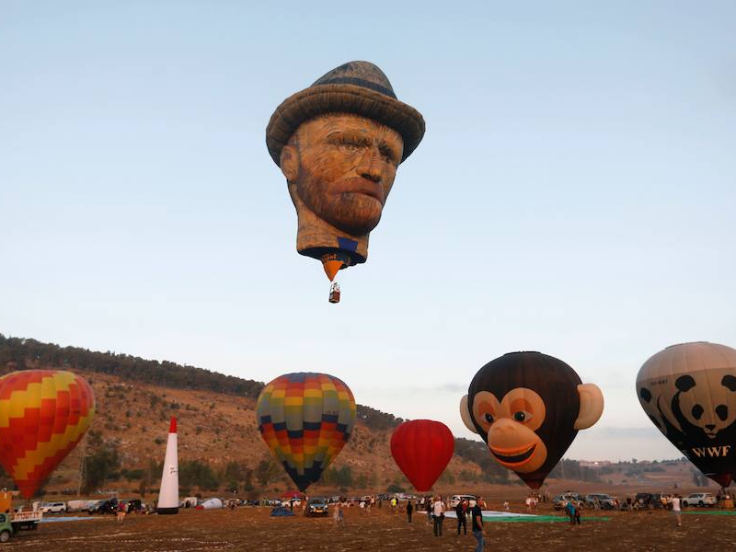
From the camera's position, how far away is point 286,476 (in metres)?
68.9

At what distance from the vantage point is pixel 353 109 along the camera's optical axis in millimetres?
20645

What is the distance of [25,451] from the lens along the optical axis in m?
25.7

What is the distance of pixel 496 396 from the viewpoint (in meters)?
28.2

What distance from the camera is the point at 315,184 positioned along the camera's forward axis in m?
20.6

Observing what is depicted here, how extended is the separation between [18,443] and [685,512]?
28.5m

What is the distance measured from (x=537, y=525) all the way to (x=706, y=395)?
13.5 m

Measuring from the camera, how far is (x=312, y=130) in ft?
69.2

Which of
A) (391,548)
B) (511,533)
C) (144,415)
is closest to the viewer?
(391,548)

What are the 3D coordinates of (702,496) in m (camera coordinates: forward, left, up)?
(31.83, -17.21, -11.33)

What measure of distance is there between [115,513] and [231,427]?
4745 centimetres

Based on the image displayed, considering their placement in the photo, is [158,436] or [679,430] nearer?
[679,430]

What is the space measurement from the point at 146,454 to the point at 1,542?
4671 cm

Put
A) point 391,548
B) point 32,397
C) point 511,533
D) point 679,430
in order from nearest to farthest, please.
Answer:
point 391,548
point 511,533
point 32,397
point 679,430

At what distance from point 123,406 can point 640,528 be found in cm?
6819

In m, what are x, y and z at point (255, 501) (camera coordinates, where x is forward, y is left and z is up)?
(48.01, 8.68, -17.39)

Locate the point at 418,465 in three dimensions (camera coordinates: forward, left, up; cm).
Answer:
(3338, -269, -1020)

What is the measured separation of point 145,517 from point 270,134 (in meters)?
19.3

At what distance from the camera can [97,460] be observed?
52.5 m

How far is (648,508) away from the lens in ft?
98.5

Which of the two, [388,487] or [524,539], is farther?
[388,487]

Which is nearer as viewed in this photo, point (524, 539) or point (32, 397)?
point (524, 539)

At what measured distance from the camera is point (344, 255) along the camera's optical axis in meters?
21.3
